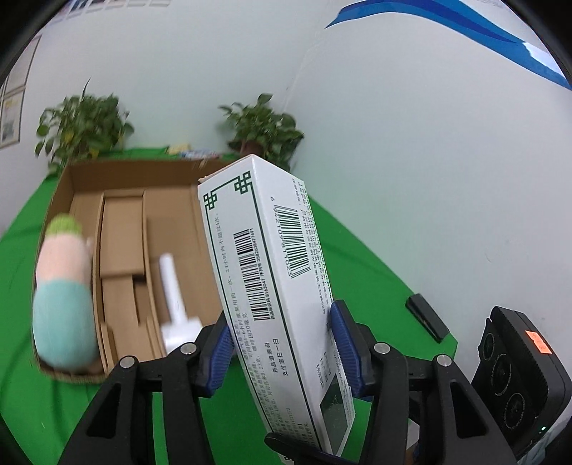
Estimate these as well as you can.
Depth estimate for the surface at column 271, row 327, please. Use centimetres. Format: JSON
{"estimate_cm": 8.9}
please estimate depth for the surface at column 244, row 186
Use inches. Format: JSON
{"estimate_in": 3.7}
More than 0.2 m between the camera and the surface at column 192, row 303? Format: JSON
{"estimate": true}
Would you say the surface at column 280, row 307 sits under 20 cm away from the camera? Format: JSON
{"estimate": true}
